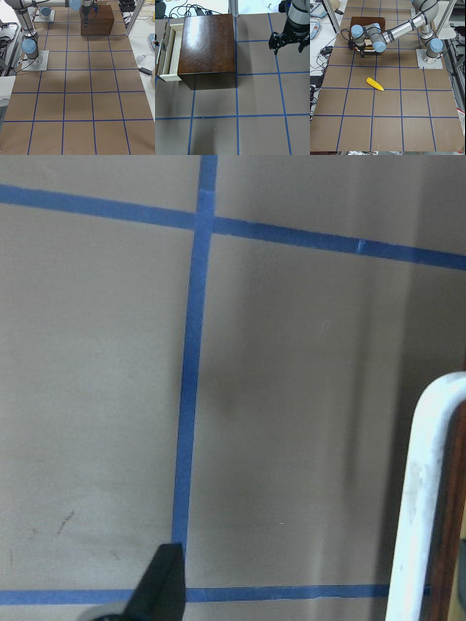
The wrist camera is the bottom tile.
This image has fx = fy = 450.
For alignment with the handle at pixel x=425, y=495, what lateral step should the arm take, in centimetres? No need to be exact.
right: 4

